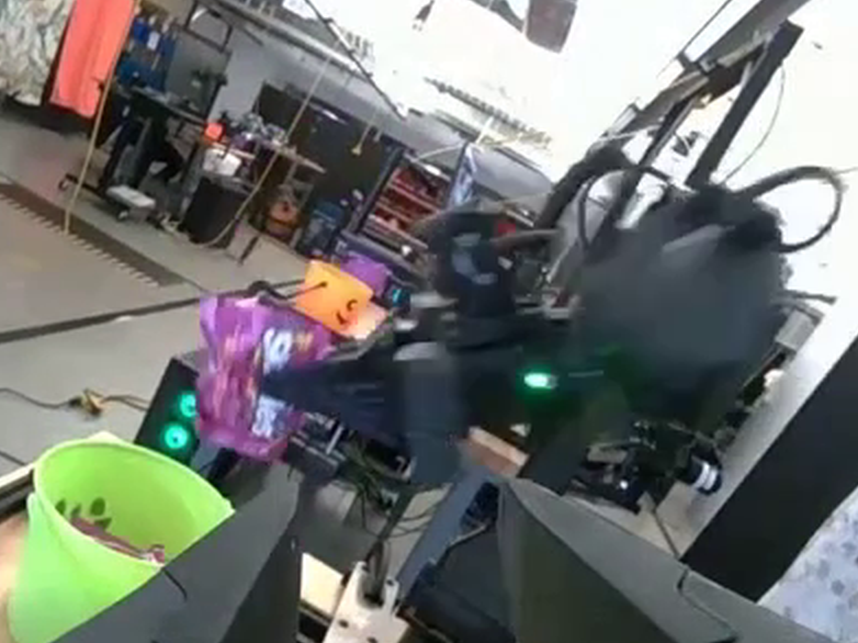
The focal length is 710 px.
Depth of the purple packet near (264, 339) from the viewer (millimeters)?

367

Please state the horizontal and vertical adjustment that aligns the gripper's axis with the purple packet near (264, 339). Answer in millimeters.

52 left, 44 down

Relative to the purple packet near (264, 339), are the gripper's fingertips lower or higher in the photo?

lower

